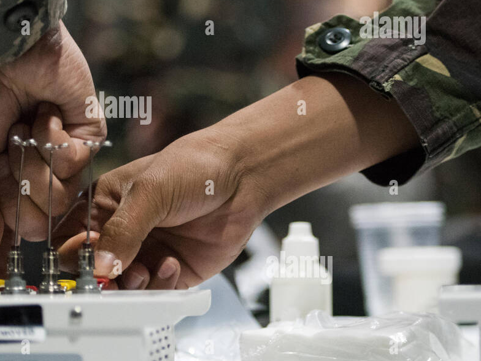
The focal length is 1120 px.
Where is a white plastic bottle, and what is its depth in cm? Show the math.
Location: (300, 276)
Edge pixels: (296, 318), (304, 223)
Apparent size = √((304 − 296)² + (318 − 223)²) = 95 px
Actual size ≈ 6.2 cm
Depth = focal length × actual size / apparent size = 1120 × 6.2 / 95 = 73.1 cm
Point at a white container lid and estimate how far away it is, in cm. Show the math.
Location: (397, 214)
Edge pixels: (349, 215), (445, 212)
Apparent size = √((445 − 349)² + (215 − 212)²) = 96 px
Actual size ≈ 7.2 cm
Depth = focal length × actual size / apparent size = 1120 × 7.2 / 96 = 84.0 cm
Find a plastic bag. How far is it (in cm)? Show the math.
Location: (354, 345)
Edge pixels: (240, 347), (468, 342)
Apparent size = √((468 − 240)² + (347 − 342)²) = 228 px
Actual size ≈ 12.1 cm
Depth = focal length × actual size / apparent size = 1120 × 12.1 / 228 = 59.4 cm
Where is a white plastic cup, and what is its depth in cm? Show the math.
Location: (391, 234)
Edge pixels: (365, 307), (413, 202)
Apparent size = √((413 − 365)² + (307 − 202)²) = 115 px
Actual size ≈ 8.6 cm
Depth = focal length × actual size / apparent size = 1120 × 8.6 / 115 = 83.8 cm
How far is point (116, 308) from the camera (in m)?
0.514
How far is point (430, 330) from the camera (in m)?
0.611
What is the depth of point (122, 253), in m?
0.626
